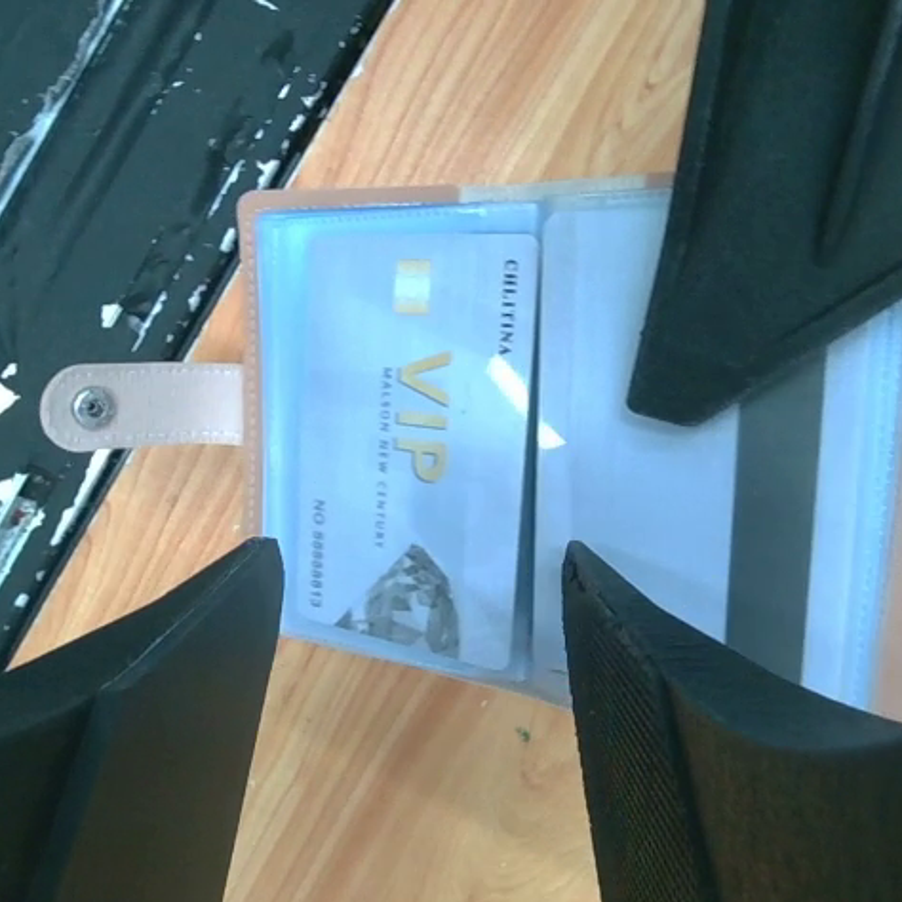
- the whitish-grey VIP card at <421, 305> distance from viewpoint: 16.4 centimeters
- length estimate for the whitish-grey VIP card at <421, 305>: 8.5 centimeters
